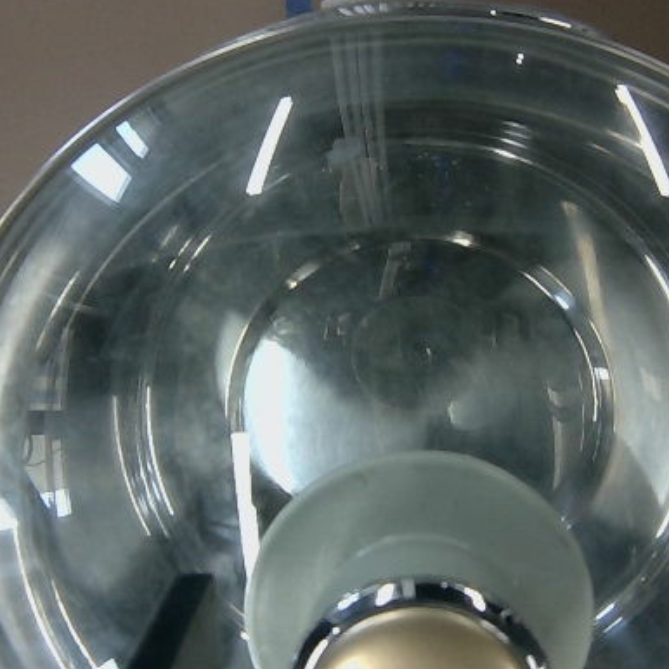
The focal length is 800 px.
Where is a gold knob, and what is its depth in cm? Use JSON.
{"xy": [415, 659], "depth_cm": 12.8}
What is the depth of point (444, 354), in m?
0.271
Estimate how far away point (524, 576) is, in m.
0.145
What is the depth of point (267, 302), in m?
0.258
